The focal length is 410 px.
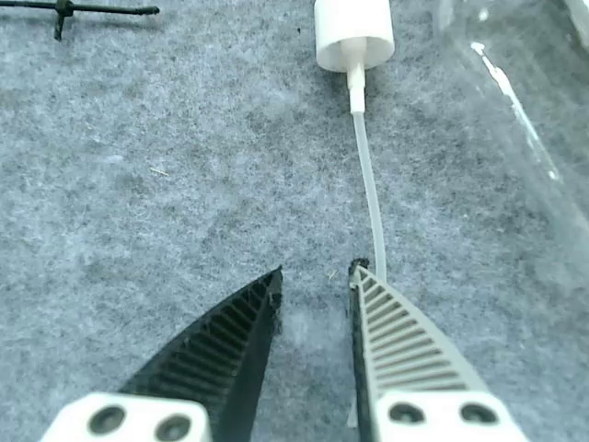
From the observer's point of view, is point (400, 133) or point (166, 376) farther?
point (400, 133)

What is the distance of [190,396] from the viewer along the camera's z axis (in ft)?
0.27

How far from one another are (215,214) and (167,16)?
7.0 centimetres

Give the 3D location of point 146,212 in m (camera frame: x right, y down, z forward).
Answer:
(-0.049, -0.003, 0.139)

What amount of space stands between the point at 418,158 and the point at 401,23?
43 millimetres

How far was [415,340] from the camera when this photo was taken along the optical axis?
9.6cm

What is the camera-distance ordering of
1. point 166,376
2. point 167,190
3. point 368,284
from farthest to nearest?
point 167,190 → point 368,284 → point 166,376

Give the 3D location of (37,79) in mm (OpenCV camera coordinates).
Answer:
(-91, -50, 148)

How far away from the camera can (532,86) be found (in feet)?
0.41

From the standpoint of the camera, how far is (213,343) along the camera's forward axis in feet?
0.31

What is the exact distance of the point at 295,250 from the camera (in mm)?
132

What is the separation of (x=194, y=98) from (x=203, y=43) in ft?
0.06

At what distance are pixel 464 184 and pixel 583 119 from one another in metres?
0.04

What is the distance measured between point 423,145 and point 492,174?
0.02 meters

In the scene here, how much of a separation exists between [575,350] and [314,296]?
78 mm

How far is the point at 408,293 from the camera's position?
127mm

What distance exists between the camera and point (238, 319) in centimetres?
10.5

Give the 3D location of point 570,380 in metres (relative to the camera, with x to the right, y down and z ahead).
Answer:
(0.081, 0.047, 0.121)

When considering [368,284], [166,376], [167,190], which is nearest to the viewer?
[166,376]

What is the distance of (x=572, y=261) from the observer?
0.12 m

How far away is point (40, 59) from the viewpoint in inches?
5.84

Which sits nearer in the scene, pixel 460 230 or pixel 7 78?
pixel 460 230
